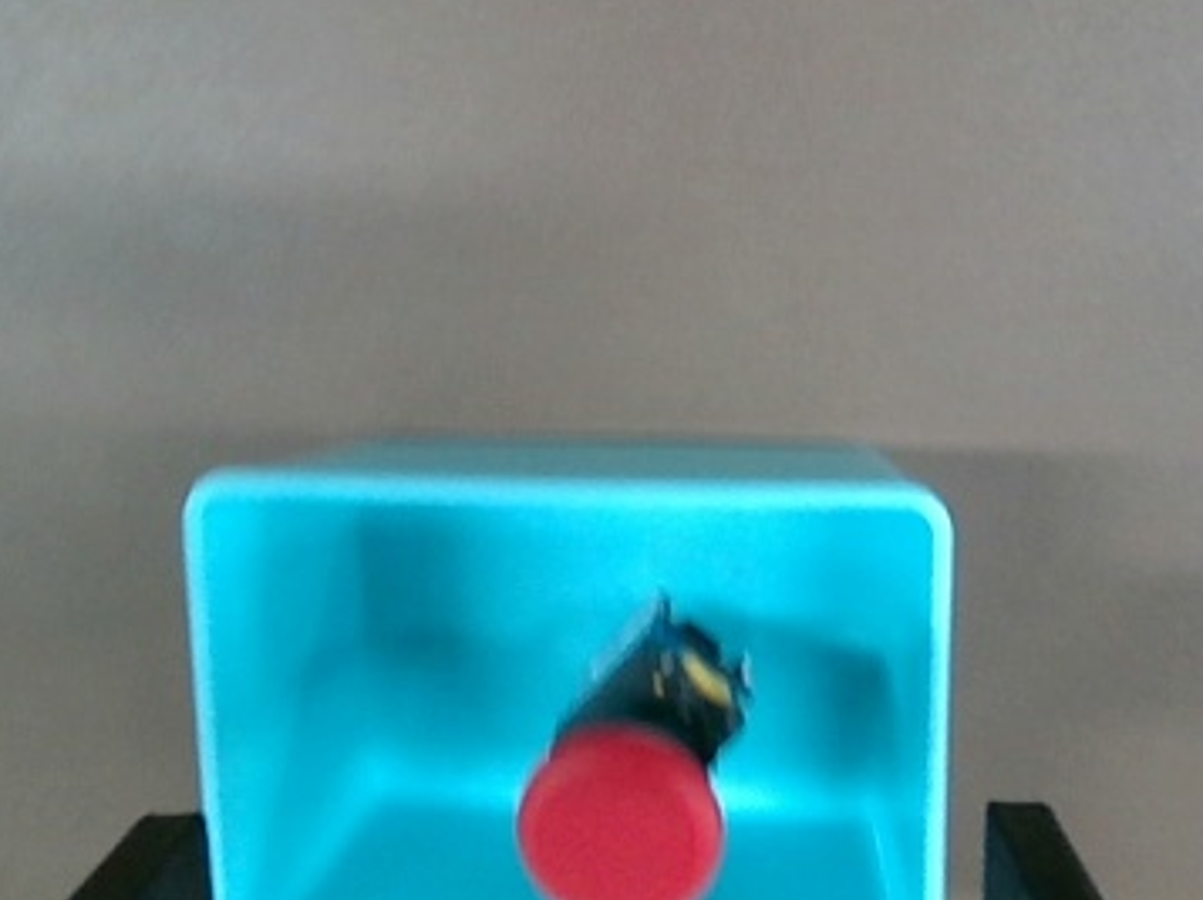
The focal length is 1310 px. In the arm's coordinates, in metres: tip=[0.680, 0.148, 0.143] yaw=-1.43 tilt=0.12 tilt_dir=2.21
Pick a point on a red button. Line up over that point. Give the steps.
Red button: at (621, 817)
Where the gripper would land: (708, 519)
Error right in the picture ≈ -0.010 m
Error up in the picture ≈ -0.034 m
Picture right, in the arm's axes = (cos(yaw), sin(yaw)) = (cos(-1.43), sin(-1.43)) = (0.140, -0.990)
Picture up, in the arm's axes = (-sin(yaw), cos(yaw)) = (0.990, 0.140)
Move = error right × picture right + error up × picture up = -0.010 × (0.140, -0.990) + (-0.034) × (0.990, 0.140) = (-0.035, 0.005) m
New position = tip + move = (0.680, 0.148) + (-0.035, 0.005) = (0.645, 0.153) m
Distance to move = √((-0.035)² + 0.005²) = 0.035 m
Lined up before moving (within 0.02 m)? 0.035 ≥ 0.02, so no
